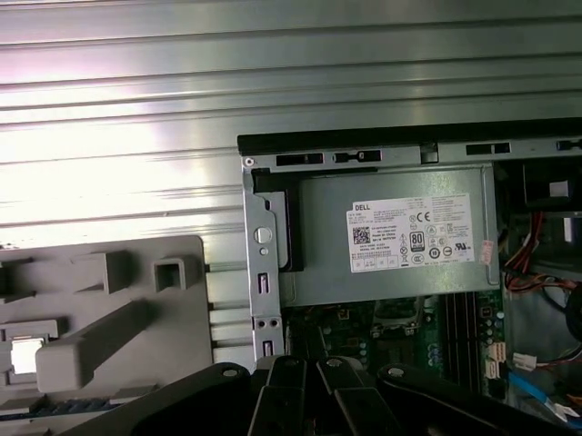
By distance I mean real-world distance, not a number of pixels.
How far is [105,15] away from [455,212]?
0.384 meters

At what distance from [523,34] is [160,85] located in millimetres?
385

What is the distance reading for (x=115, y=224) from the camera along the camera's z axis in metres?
0.368

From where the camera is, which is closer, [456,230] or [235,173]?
[456,230]

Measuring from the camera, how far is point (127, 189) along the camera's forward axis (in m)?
0.368

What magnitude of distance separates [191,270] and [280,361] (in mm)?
248

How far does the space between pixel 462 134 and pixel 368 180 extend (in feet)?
0.196

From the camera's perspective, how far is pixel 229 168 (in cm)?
37.1

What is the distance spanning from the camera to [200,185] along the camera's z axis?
37.0cm

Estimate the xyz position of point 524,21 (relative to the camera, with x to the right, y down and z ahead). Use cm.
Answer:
(24.9, -21.6, 37.7)

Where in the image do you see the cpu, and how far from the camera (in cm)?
(25,354), 34.6 cm

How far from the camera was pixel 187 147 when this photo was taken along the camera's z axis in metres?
0.369

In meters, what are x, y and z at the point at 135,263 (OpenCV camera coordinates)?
(-0.156, 0.040, 0.364)

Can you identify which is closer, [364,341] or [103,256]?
[103,256]

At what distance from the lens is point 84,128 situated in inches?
14.39

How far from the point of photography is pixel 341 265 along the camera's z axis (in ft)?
0.714

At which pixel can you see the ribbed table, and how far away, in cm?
(273, 74), 37.0 cm

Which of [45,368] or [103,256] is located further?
[103,256]

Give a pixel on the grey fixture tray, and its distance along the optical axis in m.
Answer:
[183, 328], 0.366 m

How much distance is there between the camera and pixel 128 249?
36.5 cm
